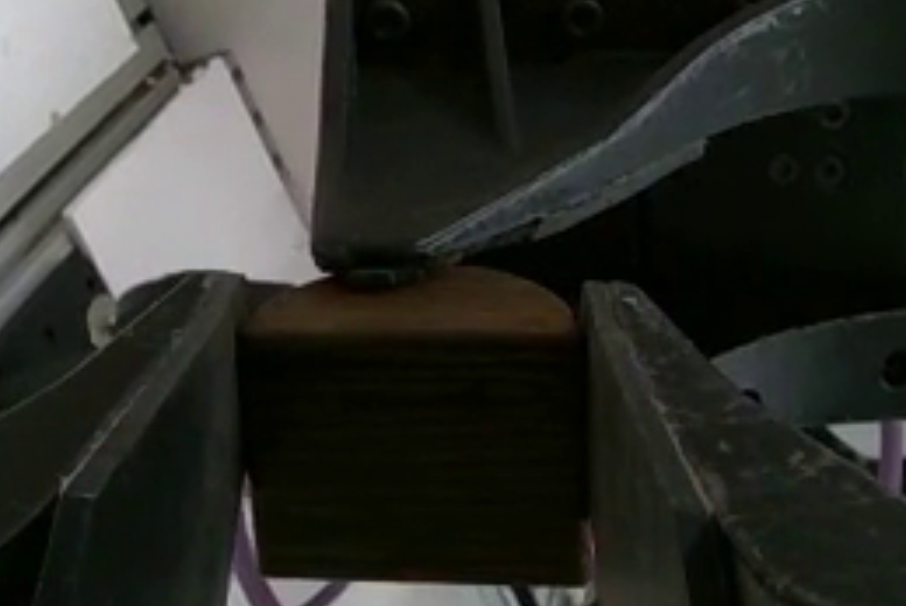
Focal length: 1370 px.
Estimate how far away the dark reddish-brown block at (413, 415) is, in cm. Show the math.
True size ≈ 3.0 cm
Edge pixels: (409, 290), (420, 584)
Apparent size = √((420 - 409)² + (584 - 290)²) = 294 px
Distance = focal length × true size / apparent size = 1370 × 3.0 / 294 = 14.0 cm
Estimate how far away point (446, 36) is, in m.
0.209
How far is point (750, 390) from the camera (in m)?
0.219
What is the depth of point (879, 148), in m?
0.229
